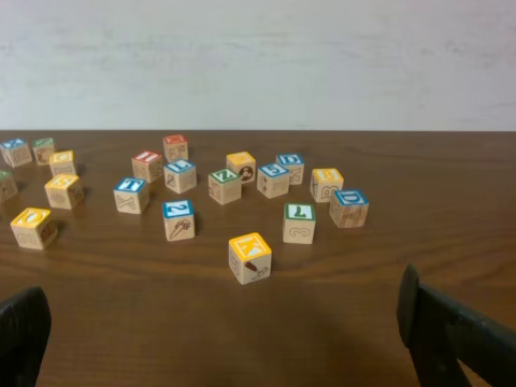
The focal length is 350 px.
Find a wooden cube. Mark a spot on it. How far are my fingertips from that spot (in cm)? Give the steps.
Where the fingertips would meet: pixel (219, 320), depth ≈ 9.5 cm
Wooden cube: pixel (248, 247), depth ≈ 31.0 cm
Forward = object depth - fingertip depth = 31.0 - 9.5 = 21.5 cm
Right of the fingertips ≈ 2.5 cm
Down from the fingertips ≈ 1.5 cm
Total distance = √(forward² + right² + down²) = √(21.5² + 2.5² + 1.5²) = 21.7 cm
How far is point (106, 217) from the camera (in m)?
0.40
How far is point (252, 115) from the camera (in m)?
0.60
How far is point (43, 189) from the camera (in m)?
0.45
